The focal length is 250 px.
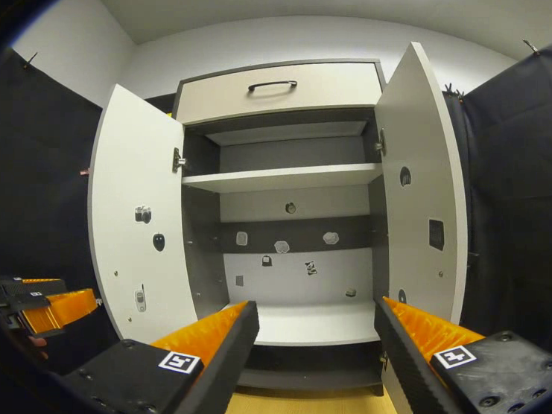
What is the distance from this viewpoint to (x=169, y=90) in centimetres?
124.8

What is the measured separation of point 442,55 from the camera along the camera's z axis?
94.5cm

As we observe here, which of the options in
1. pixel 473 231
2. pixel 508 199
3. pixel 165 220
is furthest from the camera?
pixel 473 231

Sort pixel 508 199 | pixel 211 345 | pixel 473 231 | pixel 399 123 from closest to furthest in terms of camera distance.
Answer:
pixel 211 345
pixel 399 123
pixel 508 199
pixel 473 231

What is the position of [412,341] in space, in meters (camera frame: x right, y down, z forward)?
(0.060, 0.074, 0.082)

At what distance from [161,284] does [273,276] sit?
0.43 meters

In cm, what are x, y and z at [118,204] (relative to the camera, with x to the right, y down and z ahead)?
(-25.3, -0.1, 32.0)

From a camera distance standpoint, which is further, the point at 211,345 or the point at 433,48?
the point at 433,48

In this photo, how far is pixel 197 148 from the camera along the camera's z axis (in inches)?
23.80

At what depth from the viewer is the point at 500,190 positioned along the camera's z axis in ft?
2.18

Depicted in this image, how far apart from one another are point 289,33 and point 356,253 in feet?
5.00

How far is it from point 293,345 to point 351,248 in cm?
40.1

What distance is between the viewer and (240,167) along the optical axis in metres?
0.78

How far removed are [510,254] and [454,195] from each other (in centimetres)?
87.8

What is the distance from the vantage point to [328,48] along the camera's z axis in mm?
1135

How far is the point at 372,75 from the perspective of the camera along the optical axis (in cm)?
45.1

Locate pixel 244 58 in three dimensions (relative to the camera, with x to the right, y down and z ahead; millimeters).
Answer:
(-234, -1023, 1198)

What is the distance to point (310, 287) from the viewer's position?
2.494 feet

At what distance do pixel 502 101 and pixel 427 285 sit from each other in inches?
40.16

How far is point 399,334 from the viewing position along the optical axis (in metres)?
0.09

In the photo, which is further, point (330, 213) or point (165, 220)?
point (330, 213)

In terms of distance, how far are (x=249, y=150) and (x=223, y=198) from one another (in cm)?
19.9

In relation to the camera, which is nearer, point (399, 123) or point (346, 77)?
point (399, 123)
